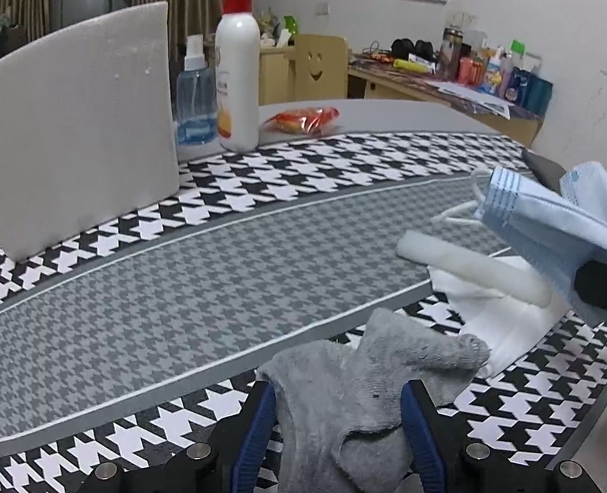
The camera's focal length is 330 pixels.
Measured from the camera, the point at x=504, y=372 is 0.136 metres away.
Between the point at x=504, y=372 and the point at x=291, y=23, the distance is 2.685 metres.
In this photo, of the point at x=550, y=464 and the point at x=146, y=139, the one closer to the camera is the point at x=550, y=464.
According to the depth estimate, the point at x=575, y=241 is 0.095 metres from the camera.
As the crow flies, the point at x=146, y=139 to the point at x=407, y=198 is 0.211 metres.
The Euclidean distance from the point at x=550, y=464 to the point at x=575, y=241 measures 0.104 metres.
